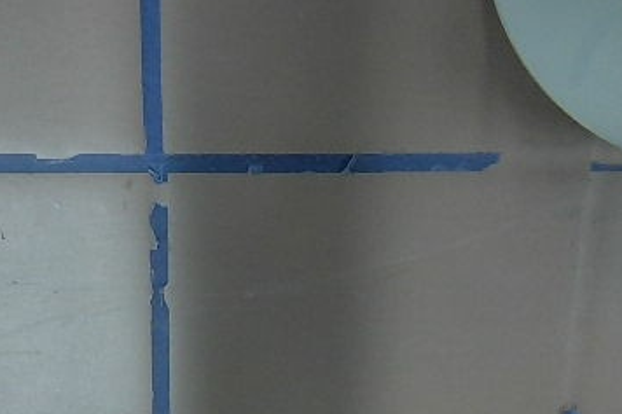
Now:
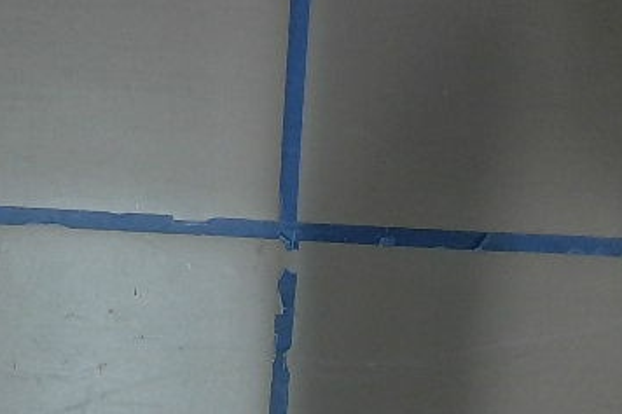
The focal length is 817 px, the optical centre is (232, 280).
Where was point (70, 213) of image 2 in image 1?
out of view
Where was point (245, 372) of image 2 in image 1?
[124, 311]
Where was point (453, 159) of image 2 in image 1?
[314, 82]
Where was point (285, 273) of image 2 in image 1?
[156, 207]
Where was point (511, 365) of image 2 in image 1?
[385, 286]
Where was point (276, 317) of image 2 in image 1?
[151, 252]
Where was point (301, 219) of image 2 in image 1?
[167, 150]
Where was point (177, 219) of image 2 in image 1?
[40, 157]
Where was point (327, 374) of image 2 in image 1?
[206, 307]
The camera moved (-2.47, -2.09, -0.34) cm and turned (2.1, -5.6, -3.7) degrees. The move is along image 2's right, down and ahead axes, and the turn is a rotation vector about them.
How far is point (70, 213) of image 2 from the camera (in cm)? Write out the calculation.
Same point in image 1: out of view, so can't triangulate
Depth by eye ≈ 44.4 cm
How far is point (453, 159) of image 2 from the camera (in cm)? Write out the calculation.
Same point in image 1: (314, 82)
Lens distortion: small
Corrected for the turn = (314, 82) rotated by (-2.1, 5.6, 3.7) degrees = (406, 119)
Shift in x = 406 - 453 = -47 px
Pixels from centre = 406 - 232 = 174 px
Depth = (focal length × move right - pixels from centre × move ahead) / shift = (817 × (-2.47) - 174 × (-0.34)) / (-47) = (-2017.99 - (-59.16)) / (-47) = -1958.83 / (-47) = 41.7 cm
